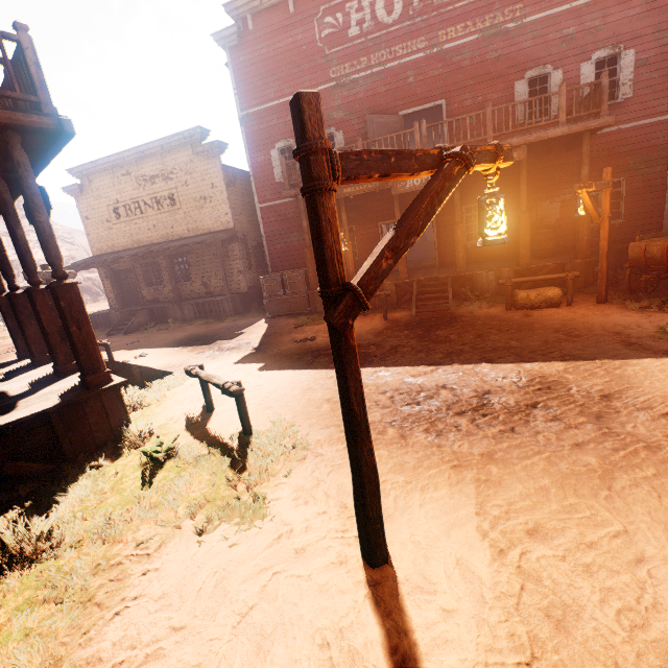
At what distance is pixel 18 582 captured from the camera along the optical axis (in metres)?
3.08

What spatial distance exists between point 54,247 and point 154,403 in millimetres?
3378

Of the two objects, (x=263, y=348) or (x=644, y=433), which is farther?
(x=263, y=348)

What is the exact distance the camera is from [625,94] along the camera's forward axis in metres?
11.2

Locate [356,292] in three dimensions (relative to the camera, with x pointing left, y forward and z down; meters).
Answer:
(-0.14, 2.06, -0.25)

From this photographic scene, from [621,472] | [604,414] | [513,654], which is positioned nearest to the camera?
[513,654]

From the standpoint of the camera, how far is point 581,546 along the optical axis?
8.57 ft

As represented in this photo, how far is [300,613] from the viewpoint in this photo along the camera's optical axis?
2.45m

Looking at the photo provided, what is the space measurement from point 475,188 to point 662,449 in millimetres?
12300

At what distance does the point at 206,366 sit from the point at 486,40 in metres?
14.8

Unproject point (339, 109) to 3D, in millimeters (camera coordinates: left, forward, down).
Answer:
(-241, 14023, -9444)

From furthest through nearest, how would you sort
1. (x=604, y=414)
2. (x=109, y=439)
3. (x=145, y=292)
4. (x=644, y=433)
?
(x=145, y=292)
(x=109, y=439)
(x=604, y=414)
(x=644, y=433)

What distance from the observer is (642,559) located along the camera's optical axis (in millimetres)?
2459

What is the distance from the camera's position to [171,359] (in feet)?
33.7

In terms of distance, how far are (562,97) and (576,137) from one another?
2.33m

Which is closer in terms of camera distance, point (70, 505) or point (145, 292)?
point (70, 505)

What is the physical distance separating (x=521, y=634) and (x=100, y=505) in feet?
14.4

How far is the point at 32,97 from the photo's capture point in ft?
14.7

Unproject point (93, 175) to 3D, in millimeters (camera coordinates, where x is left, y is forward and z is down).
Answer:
(13360, 18547, -8781)

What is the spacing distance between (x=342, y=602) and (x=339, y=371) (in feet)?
5.64

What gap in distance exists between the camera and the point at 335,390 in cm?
619

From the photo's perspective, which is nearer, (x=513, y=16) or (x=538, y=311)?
(x=538, y=311)

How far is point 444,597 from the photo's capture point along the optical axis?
239 cm
